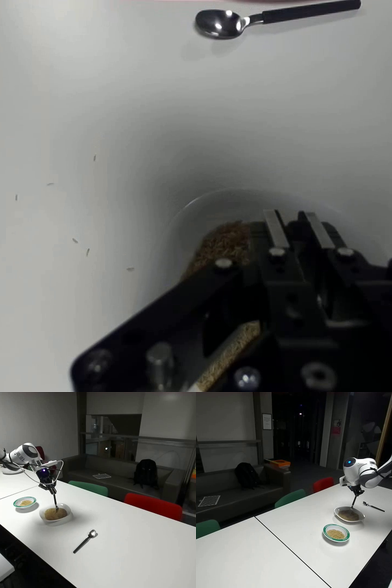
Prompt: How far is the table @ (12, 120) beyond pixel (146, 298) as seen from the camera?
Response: 9.0 centimeters

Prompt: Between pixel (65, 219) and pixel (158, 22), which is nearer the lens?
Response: pixel (65, 219)

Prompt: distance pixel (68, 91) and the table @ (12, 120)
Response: 7.3 centimeters

